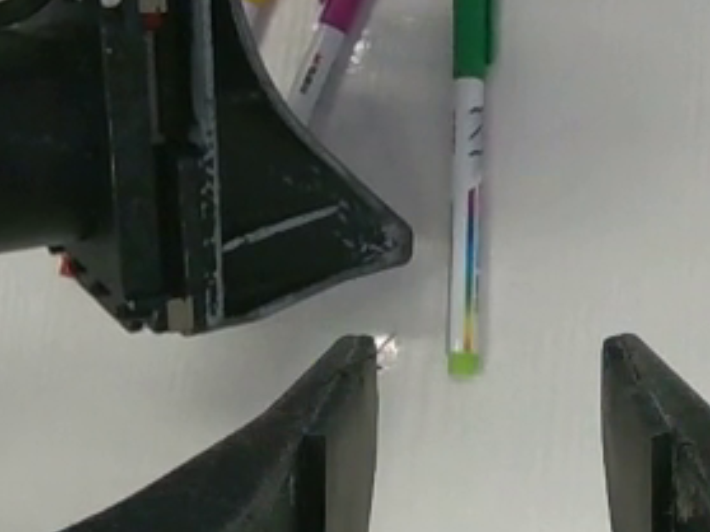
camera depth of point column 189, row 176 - 258 millimeters.
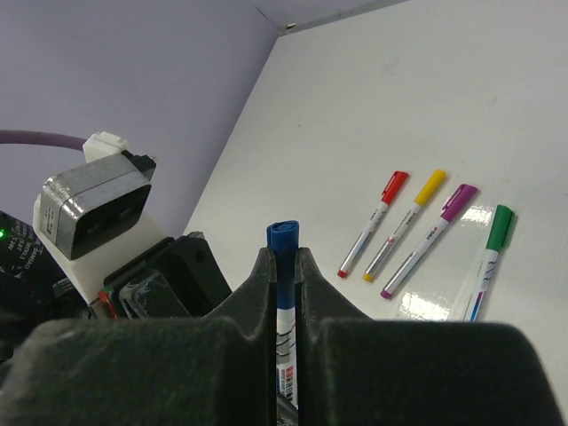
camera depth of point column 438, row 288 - 328 millimeters.
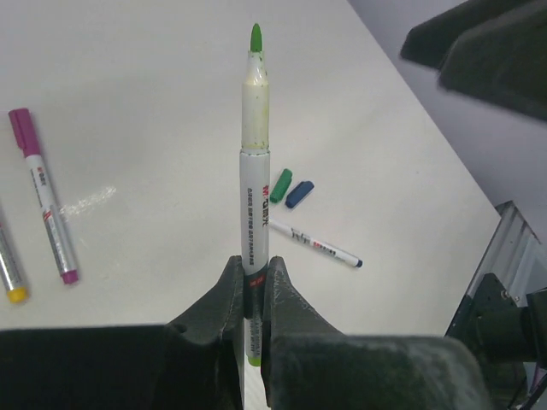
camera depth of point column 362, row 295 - 368 millimeters.
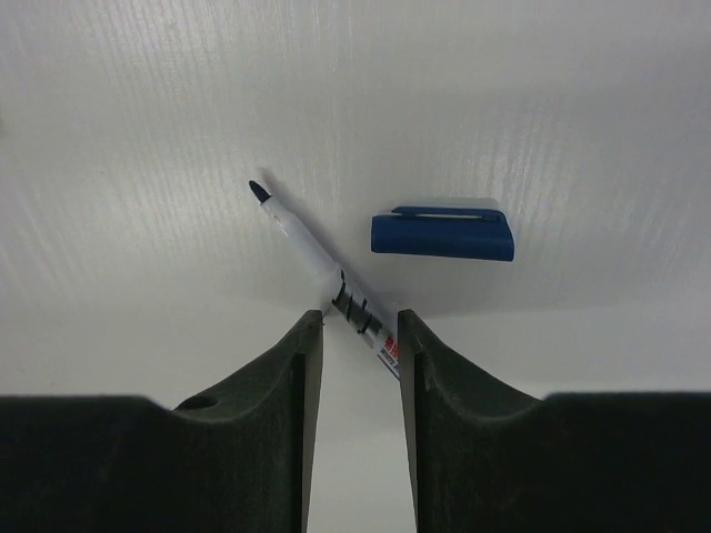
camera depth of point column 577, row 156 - 116 millimeters.
